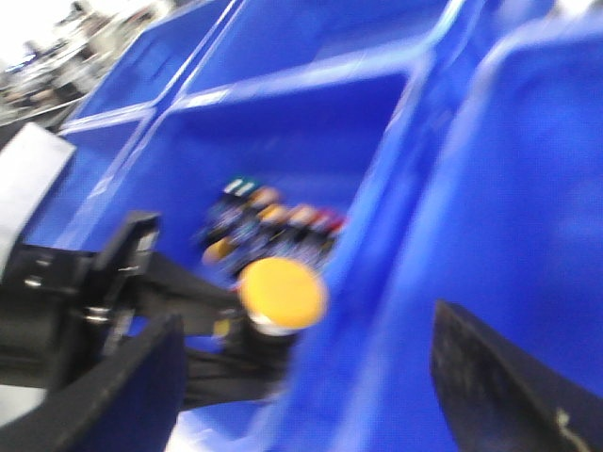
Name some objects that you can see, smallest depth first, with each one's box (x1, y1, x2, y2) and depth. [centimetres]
blue plastic bin: [333, 15, 603, 451], 28.8 cm
small bottle with colored cap: [266, 204, 317, 257], 53.8 cm
small bottle with colored cap: [225, 205, 287, 278], 57.1 cm
small bottle with colored cap: [204, 177, 258, 246], 64.8 cm
blue plastic bin: [66, 0, 237, 126], 90.9 cm

